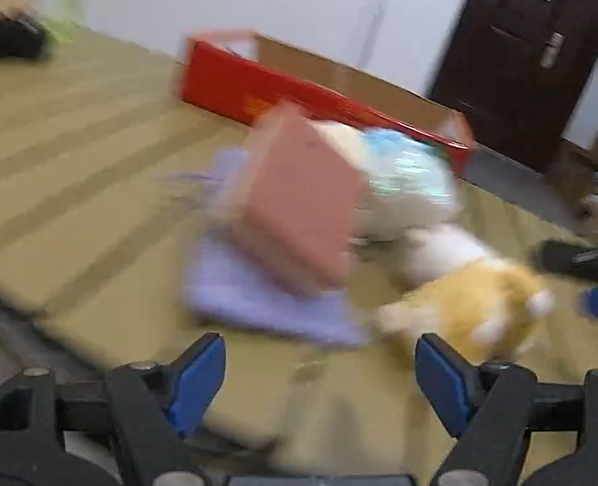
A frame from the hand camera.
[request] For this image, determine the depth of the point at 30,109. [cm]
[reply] 38.0
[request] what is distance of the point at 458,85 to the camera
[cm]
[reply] 362.3
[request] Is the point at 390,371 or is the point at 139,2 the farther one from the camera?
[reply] point at 139,2
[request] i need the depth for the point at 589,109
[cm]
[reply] 333.5
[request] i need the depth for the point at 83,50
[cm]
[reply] 58.9
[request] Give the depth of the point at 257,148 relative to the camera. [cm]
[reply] 26.1
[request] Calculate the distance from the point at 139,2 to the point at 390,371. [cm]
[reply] 196.5
